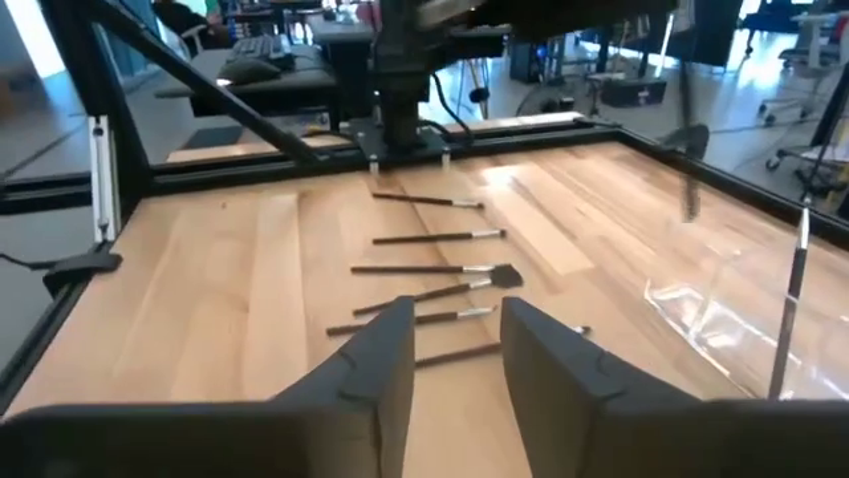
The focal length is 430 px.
how much to nudge the hand left or right for the brush at 506,278
Tell me briefly.
Answer: 0.07 m to the right, more or less.
Looking down the gripper's axis, how far ahead of the tips is the brush at 506,278? Tell me briefly.
Answer: Approx. 0.26 m.
